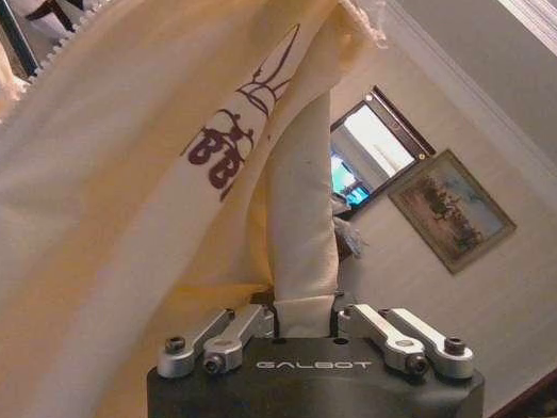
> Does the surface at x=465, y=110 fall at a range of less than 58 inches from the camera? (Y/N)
N
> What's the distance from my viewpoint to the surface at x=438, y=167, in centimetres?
Somewhere near 340.0 centimetres.
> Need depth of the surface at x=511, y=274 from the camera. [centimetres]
Somewhere near 323.7 centimetres.
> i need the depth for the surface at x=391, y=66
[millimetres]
Looks like 3572 millimetres.
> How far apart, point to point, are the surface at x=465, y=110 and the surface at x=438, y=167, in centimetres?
Close to 53.8 centimetres.
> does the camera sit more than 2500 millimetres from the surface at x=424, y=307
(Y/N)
Y
